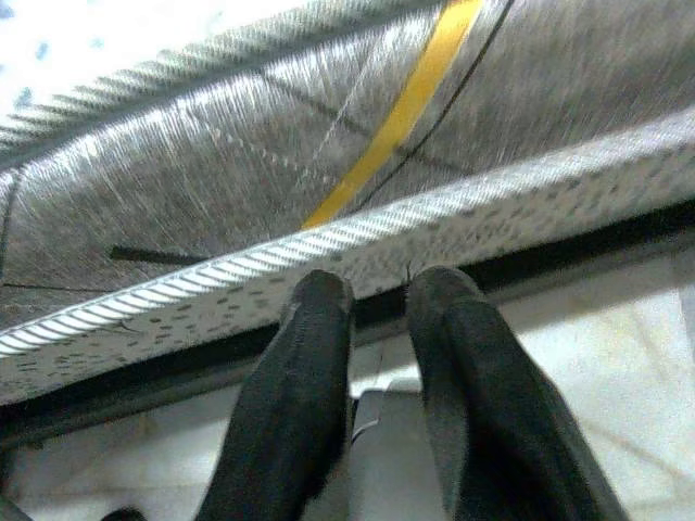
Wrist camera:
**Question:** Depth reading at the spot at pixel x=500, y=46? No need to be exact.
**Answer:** Around 128 mm

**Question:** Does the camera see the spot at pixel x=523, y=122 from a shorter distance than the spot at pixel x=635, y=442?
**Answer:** Yep

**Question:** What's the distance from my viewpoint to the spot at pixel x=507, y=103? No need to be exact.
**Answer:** Around 141 mm

